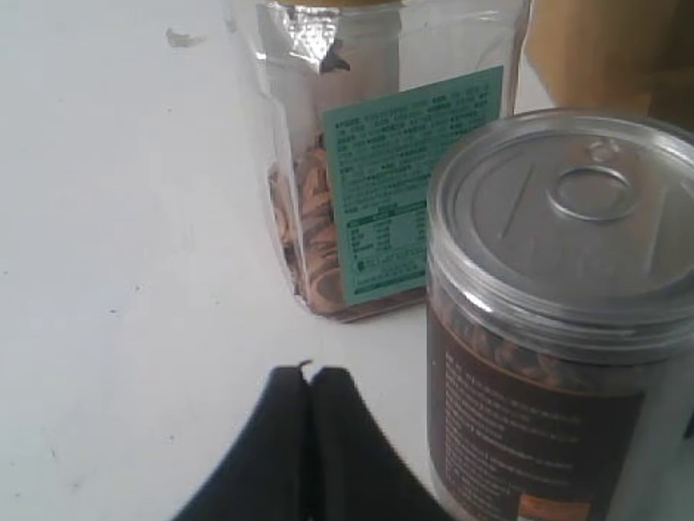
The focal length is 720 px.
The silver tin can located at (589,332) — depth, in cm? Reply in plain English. Approximately 15.7cm.
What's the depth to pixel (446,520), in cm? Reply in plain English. Looks like 7.7cm.
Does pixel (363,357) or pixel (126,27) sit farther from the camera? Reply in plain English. Pixel (126,27) is farther.
